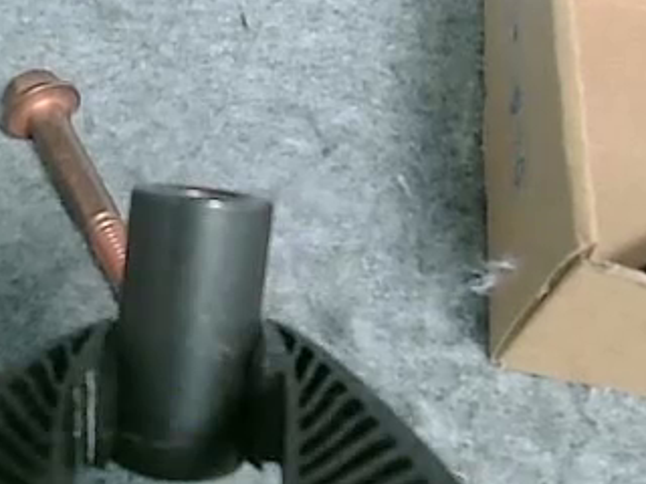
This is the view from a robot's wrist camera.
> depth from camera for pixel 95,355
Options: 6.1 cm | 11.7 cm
11.7 cm
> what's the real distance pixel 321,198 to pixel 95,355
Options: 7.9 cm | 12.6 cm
12.6 cm
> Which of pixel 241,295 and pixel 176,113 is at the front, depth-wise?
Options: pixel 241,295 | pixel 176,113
pixel 241,295
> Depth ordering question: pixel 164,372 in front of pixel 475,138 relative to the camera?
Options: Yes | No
Yes
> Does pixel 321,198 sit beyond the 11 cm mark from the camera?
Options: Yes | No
Yes
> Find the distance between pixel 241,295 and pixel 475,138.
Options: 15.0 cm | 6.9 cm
15.0 cm
